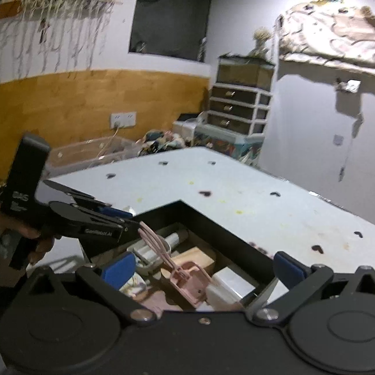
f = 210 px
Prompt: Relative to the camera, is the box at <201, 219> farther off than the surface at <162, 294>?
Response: Yes

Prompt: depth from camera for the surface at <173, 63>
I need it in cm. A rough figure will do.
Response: Somewhere near 125 cm.

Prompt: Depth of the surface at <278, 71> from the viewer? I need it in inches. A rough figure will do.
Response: The depth is 43 in.

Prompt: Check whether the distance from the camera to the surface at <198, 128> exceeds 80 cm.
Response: Yes

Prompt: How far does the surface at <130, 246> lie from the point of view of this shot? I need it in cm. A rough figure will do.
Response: The surface at <130, 246> sits about 30 cm away.

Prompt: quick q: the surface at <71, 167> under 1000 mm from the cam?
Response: Yes

